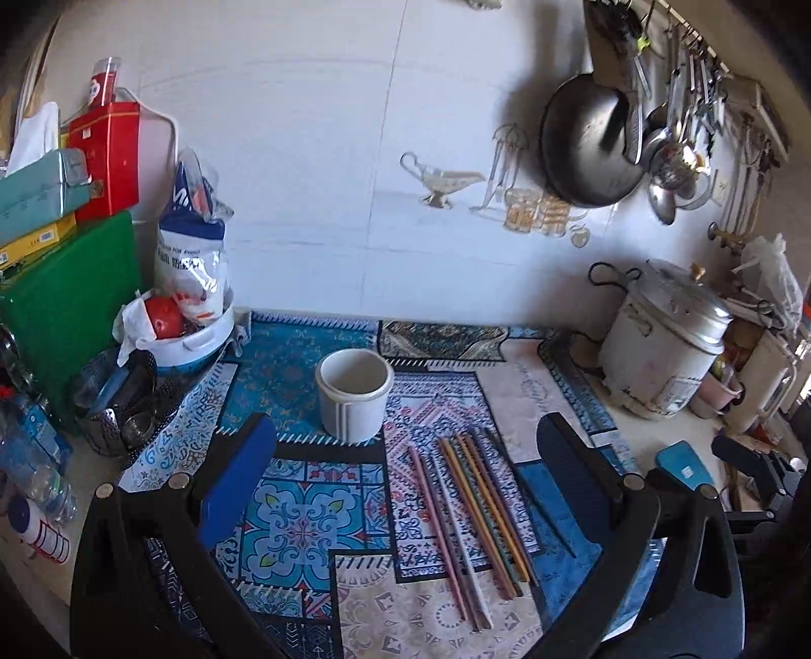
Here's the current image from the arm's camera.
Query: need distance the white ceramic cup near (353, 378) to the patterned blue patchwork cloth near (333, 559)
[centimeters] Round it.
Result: 23 centimeters.
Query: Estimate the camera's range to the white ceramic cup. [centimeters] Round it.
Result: 40 centimeters.
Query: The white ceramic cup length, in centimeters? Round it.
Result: 12 centimeters.
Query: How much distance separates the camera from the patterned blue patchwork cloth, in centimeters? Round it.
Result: 25 centimeters.
